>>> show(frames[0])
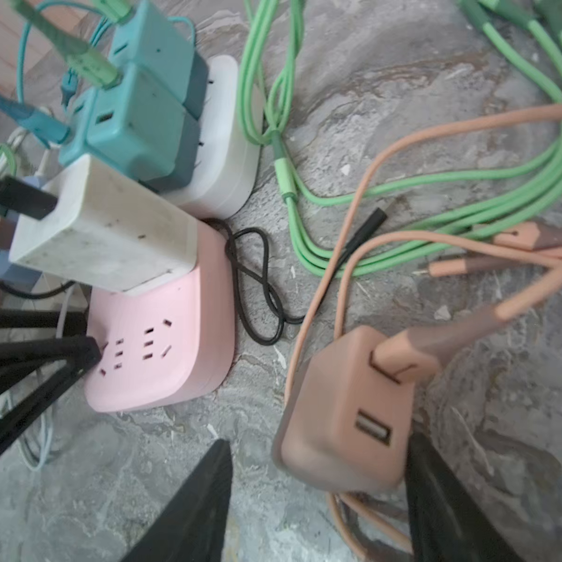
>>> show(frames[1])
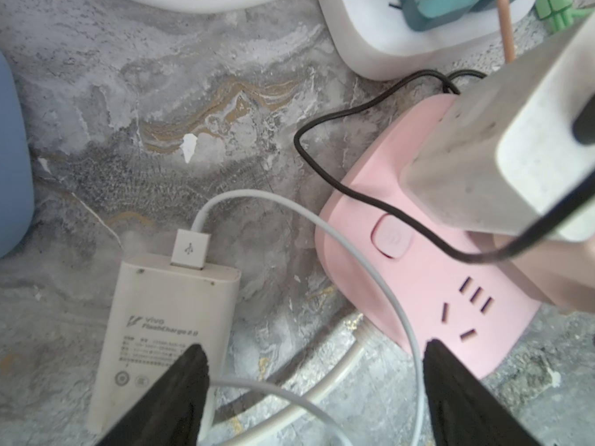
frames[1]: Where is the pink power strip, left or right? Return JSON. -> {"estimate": "right"}
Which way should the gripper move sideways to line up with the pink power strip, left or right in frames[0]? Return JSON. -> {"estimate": "left"}
